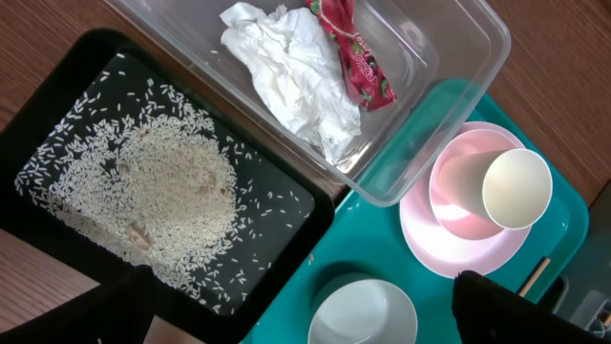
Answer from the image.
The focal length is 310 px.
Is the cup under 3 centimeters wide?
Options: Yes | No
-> No
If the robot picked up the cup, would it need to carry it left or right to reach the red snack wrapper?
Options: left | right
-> left
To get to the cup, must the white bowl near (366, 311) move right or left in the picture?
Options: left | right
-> right
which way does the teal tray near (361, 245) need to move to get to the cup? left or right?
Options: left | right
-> right
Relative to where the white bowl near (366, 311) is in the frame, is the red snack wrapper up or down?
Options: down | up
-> up
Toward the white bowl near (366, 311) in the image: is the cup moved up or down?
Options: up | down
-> down
